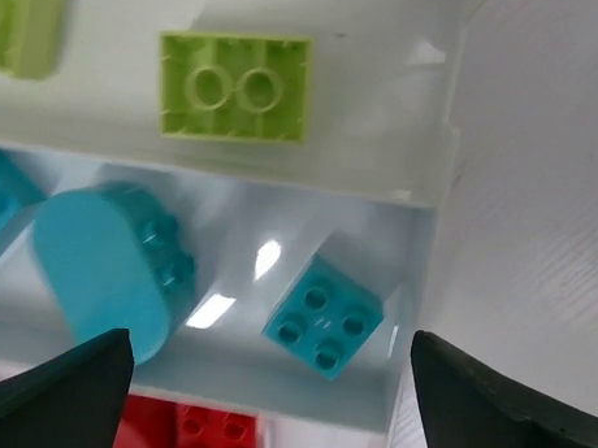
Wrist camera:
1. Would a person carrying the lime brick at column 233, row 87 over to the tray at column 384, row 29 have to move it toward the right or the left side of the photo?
right
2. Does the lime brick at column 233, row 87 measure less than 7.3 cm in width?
yes
